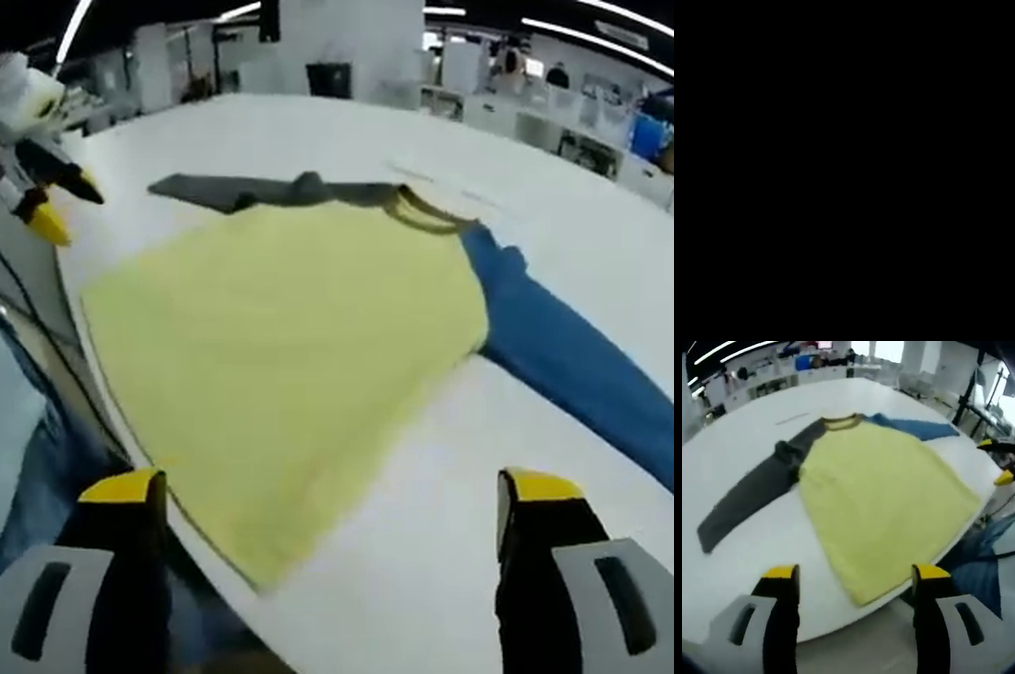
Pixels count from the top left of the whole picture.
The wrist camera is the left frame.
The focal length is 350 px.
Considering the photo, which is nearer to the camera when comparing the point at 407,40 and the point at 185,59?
the point at 407,40

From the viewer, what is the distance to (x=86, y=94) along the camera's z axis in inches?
139.08

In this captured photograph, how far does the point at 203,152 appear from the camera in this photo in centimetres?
71.3

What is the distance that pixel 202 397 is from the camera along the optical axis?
246mm

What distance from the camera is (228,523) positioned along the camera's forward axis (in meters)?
0.18

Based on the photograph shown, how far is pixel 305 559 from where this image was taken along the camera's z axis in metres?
0.17

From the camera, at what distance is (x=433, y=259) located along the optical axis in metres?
0.37

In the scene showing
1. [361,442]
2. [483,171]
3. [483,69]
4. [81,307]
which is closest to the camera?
[361,442]

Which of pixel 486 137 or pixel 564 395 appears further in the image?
pixel 486 137

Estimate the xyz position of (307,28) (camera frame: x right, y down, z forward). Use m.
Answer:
(-0.264, -2.841, 2.287)

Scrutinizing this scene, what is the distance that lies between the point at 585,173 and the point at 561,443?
91.3cm

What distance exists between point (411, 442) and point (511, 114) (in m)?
2.45

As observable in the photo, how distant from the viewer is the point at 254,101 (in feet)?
4.35

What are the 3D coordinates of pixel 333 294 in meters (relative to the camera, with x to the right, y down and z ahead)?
(-0.003, -0.040, 0.322)

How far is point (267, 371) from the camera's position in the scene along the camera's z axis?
25.7 cm

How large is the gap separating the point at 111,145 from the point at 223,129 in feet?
1.68

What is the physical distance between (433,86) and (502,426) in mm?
2735
